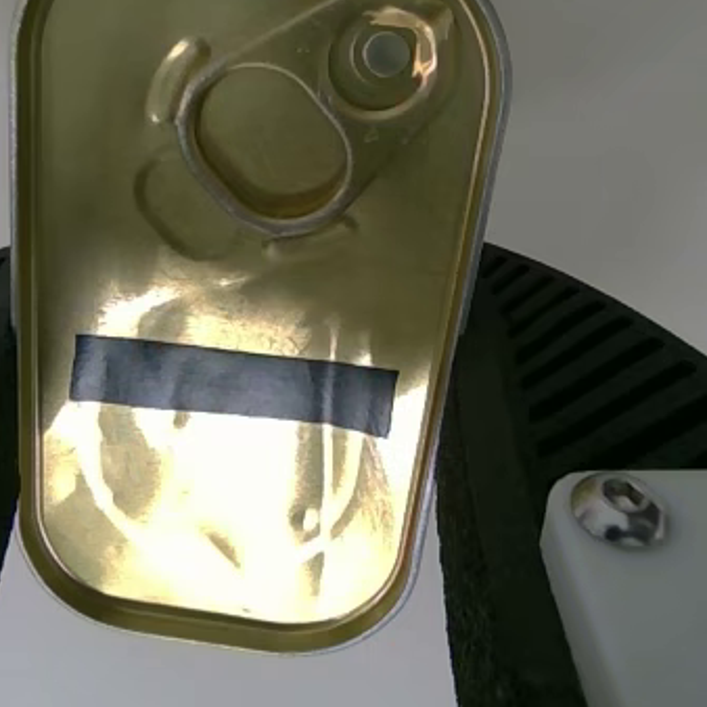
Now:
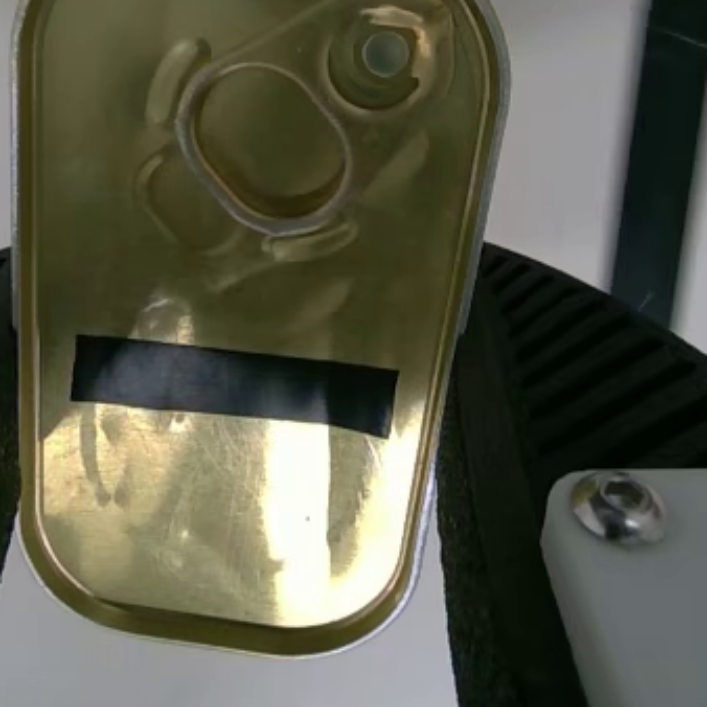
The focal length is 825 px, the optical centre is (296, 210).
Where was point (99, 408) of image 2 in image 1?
moved
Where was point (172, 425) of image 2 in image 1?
moved
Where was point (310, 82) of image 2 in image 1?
moved
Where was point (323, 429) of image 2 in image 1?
moved
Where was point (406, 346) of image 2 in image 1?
moved
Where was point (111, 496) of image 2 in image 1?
moved
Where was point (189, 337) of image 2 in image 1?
moved
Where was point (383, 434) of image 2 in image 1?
moved
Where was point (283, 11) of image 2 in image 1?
moved
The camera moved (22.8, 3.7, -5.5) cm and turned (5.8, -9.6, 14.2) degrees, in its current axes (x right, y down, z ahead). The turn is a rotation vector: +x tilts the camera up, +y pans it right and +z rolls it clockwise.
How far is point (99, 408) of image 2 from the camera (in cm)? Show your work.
Same point in image 1: it moved, so can't triangulate
Depth by eye: about 9.8 cm
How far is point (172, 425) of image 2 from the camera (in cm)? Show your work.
Same point in image 1: it moved, so can't triangulate
Depth by eye: about 9.8 cm
